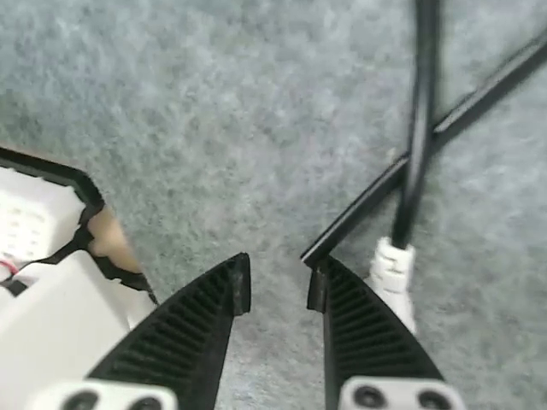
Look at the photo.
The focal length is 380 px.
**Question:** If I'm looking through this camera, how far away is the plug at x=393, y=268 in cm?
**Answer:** 11.1 cm

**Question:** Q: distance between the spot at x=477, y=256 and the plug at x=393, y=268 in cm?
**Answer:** 2.3 cm

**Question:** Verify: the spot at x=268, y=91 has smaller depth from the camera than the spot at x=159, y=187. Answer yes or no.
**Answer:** yes

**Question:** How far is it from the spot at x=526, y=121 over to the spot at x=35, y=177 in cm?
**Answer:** 16.7 cm

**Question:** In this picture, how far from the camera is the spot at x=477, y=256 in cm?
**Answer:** 10.9 cm

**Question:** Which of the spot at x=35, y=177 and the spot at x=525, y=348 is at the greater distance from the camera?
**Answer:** the spot at x=35, y=177

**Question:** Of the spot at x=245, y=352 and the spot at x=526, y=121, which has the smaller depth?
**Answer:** the spot at x=526, y=121

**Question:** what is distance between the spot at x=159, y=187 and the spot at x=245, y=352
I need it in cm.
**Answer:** 8.4 cm

